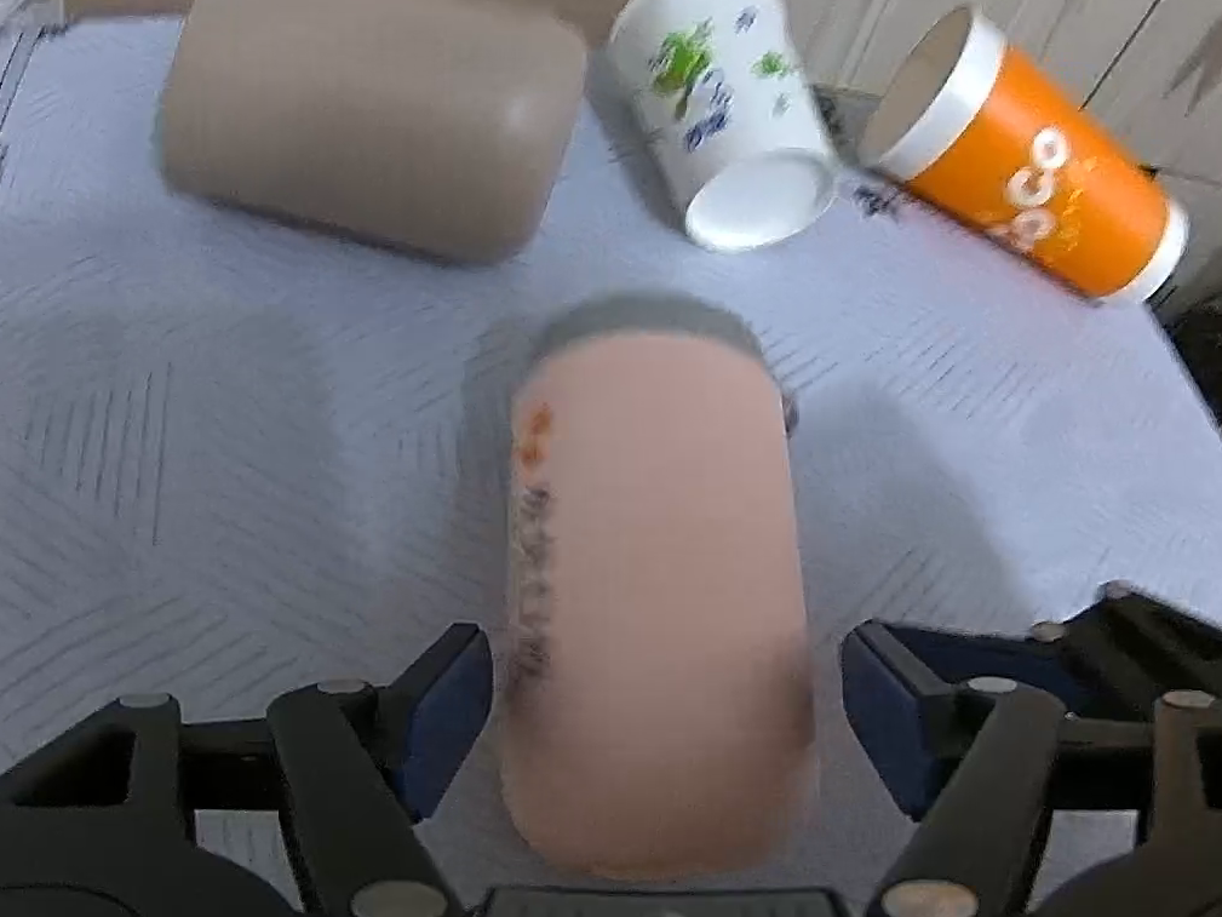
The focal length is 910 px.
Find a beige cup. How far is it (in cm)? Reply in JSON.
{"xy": [657, 746], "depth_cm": 13.0}
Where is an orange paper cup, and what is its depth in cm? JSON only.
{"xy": [973, 129], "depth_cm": 31.7}
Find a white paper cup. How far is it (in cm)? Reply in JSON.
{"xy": [704, 58], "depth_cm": 27.7}
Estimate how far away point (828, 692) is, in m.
0.222
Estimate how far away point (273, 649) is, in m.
0.180
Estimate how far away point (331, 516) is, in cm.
20.4
